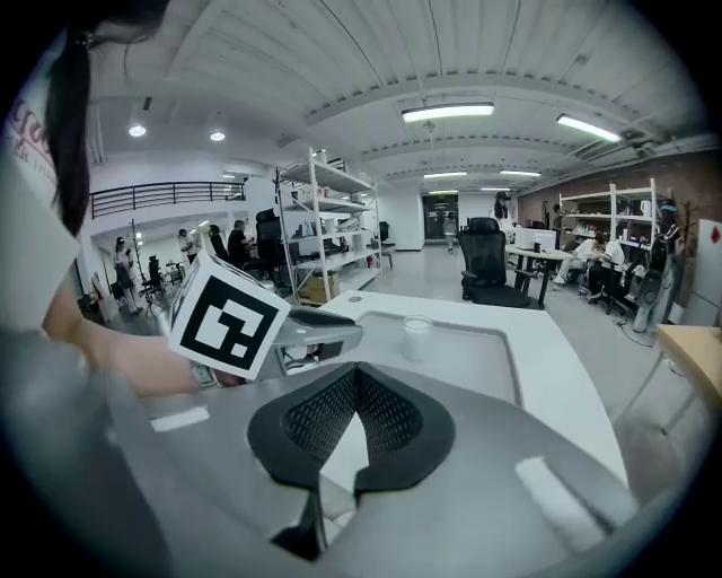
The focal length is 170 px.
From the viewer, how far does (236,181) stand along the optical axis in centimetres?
539.3

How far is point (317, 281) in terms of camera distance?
1.865 meters

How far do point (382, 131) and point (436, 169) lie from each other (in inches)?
104.55

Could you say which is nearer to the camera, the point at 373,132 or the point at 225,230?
the point at 373,132

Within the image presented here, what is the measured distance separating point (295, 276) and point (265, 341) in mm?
2008

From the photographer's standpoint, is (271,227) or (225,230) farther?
(225,230)

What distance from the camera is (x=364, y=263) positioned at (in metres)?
3.602

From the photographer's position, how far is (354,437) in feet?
0.585

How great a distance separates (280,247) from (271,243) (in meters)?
0.136

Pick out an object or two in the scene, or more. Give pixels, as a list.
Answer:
- cup [419, 334]

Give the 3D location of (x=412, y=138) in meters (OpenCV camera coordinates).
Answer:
(0.953, -2.781, 2.563)

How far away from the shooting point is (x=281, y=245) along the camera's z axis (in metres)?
1.989

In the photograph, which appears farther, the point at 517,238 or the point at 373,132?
the point at 373,132

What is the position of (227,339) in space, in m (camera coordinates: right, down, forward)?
(-0.088, 0.035, 0.092)

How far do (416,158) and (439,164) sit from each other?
0.803 metres

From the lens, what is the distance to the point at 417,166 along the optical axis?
4065 millimetres

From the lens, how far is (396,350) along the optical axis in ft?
1.059

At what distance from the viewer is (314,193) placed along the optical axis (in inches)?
58.77
